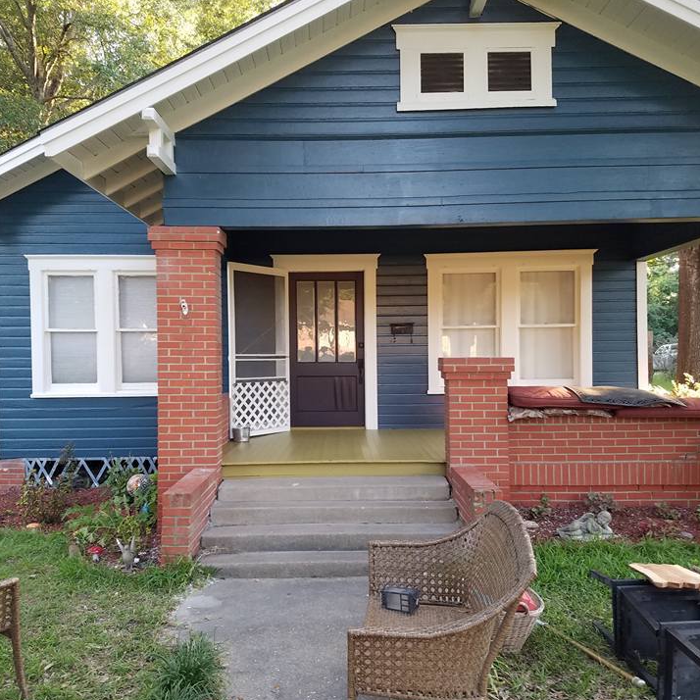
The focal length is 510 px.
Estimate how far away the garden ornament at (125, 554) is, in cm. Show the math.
Edge pixels: (121, 539), (124, 567)
Physical span ≈ 23.2 cm
Span in the image = √((124 - 121)² + (567 - 539)²) = 28 px
Distance from the camera = focal length × physical span / span in the image = 510 × 23.2 / 28 = 422.6 cm
